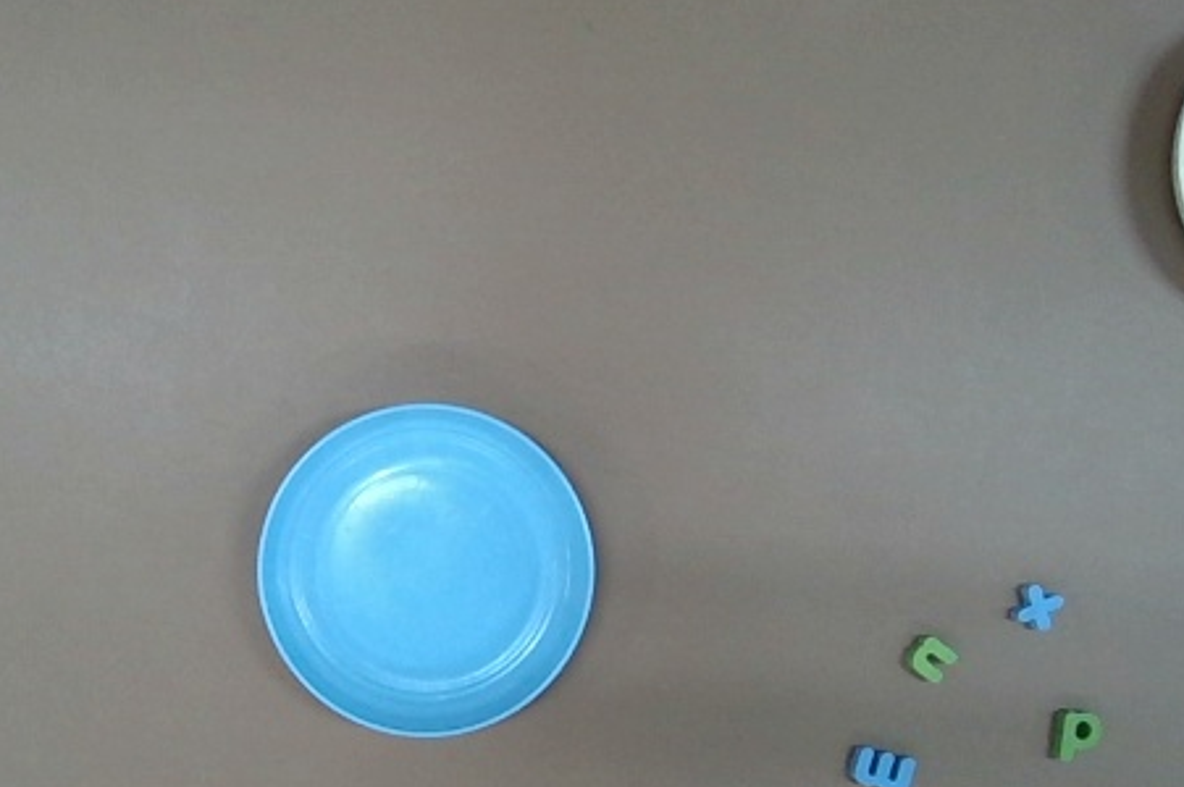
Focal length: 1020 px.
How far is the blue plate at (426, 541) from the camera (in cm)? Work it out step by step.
Actual span ≈ 19.9 cm
Edges: (261, 570), (594, 570)
Span in the image = 594 - 261 = 333 px
Distance = focal length * actual span / span in the image = 1020 * 19.9 / 333 = 61.0 cm
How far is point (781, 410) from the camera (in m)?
0.625
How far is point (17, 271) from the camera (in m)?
0.613
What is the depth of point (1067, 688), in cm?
64.1
